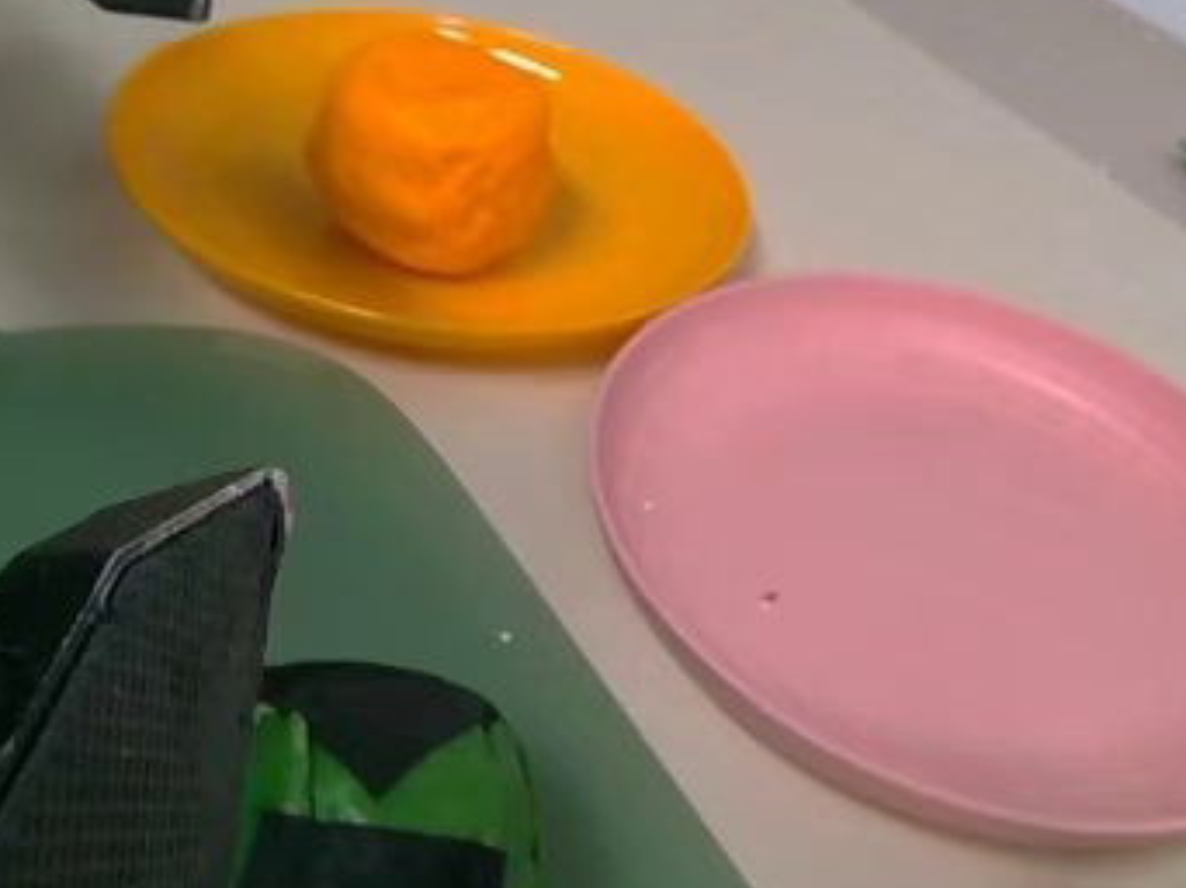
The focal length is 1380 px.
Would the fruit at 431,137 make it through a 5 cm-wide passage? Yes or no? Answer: No.
